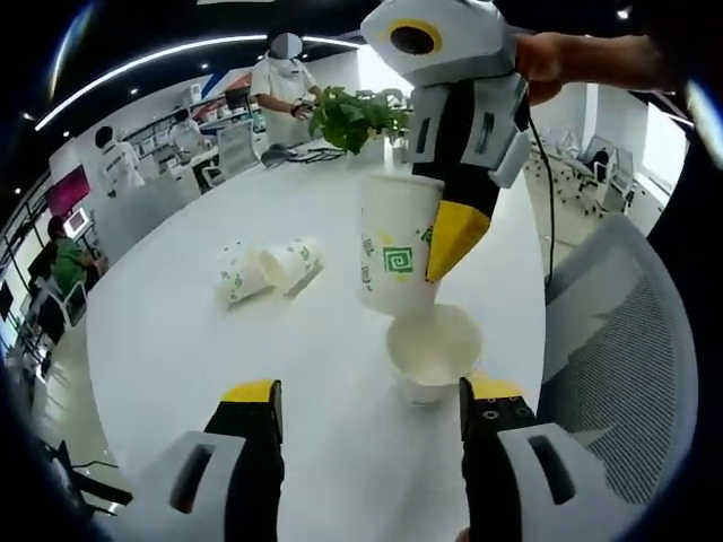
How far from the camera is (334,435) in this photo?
202 millimetres

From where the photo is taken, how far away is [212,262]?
0.44 m

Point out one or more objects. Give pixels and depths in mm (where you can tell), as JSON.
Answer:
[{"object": "paper cup", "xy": [395, 260], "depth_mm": 138}, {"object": "white table", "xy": [170, 339], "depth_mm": 293}, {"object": "upright cup", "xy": [433, 352]}]

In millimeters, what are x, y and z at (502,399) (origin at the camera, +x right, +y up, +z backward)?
(55, -52, -77)

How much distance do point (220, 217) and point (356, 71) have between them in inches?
223.51

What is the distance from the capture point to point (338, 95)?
0.66m

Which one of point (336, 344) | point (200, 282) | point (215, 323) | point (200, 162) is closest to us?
point (336, 344)

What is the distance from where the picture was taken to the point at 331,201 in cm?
58.9

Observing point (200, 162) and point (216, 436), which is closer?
point (216, 436)

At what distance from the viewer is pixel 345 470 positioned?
0.568ft

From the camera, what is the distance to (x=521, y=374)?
22.6cm

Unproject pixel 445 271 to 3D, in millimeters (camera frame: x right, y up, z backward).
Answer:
(44, 0, -131)

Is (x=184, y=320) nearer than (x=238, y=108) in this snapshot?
Yes

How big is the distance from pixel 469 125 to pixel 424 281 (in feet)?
0.33

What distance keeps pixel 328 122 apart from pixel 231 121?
15.836ft

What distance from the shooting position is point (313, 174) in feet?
2.57

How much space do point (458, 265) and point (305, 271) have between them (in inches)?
9.58

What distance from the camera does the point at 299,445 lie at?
0.19 m
